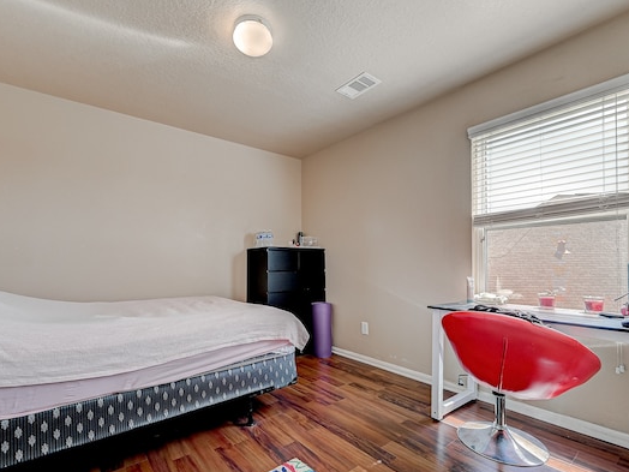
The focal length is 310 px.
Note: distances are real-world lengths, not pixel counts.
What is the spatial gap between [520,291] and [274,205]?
2.78 metres

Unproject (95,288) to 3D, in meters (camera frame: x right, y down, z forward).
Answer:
(-1.98, 0.48, 2.76)

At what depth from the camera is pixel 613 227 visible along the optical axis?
1971mm

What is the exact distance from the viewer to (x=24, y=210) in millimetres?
2475

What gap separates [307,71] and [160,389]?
2.35 metres

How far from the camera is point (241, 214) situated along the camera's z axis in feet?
12.4

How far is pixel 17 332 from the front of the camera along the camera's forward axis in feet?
4.71

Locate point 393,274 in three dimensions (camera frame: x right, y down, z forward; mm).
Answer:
(777, 383, 3181)

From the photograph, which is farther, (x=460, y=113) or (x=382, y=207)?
(x=382, y=207)

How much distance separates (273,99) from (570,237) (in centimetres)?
247

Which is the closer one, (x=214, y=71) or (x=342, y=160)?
(x=214, y=71)

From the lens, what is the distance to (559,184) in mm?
2162

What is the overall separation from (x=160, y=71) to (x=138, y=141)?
100 cm

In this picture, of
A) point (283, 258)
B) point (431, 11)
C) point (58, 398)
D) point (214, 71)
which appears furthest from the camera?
point (283, 258)

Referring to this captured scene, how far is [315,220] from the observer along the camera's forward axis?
4.16 metres

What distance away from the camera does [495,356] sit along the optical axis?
166 cm

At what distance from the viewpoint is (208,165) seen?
3.55 meters

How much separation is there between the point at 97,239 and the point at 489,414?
11.4ft

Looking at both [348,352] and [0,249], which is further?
[348,352]

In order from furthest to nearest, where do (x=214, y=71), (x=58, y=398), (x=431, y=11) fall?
1. (x=214, y=71)
2. (x=431, y=11)
3. (x=58, y=398)

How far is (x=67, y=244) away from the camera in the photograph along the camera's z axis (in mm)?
2649

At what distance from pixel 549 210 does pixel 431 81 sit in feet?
4.27

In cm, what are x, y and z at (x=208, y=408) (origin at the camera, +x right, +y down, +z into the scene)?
(-67, 108, 193)
